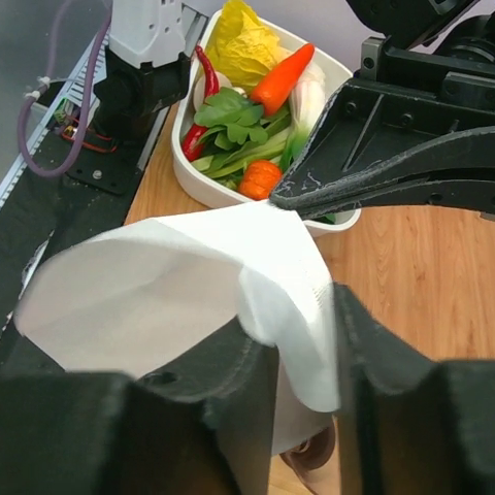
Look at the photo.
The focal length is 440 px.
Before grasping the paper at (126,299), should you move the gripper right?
No
